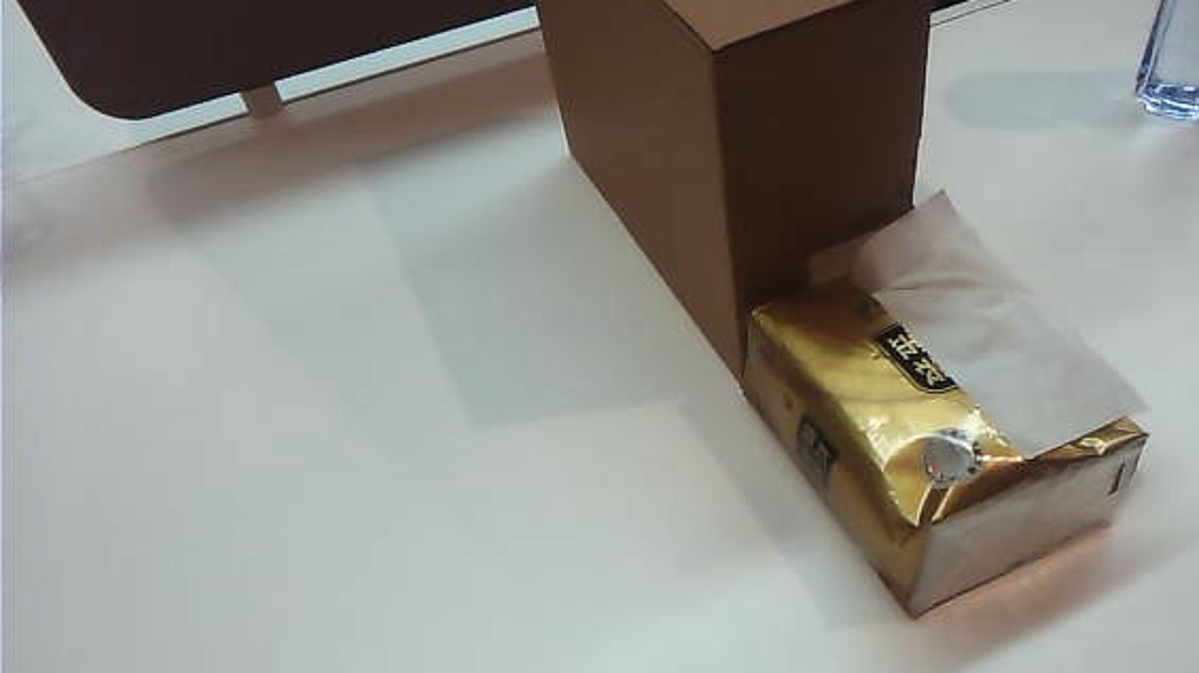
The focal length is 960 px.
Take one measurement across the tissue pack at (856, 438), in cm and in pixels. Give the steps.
Real size ≈ 15.2 cm
Endpoints: (744, 384), (1066, 539)
Size in pixels = √((1066 − 744)² + (539 − 384)²) = 357 px
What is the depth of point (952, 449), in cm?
34.3
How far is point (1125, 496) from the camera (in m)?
0.401
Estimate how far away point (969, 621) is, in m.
0.368
